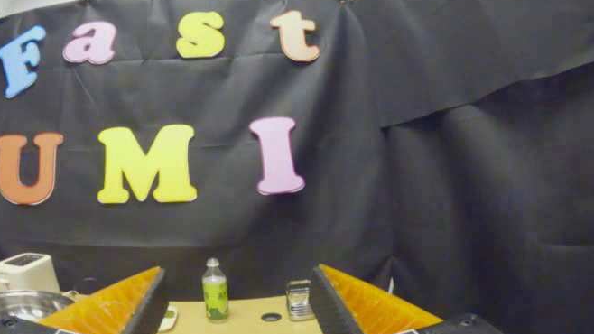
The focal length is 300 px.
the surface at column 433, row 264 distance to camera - 89.3 centimetres
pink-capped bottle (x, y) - can't see any pink-capped bottle
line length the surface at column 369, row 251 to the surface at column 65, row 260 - 116.0 centimetres
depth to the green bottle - 63.9 centimetres
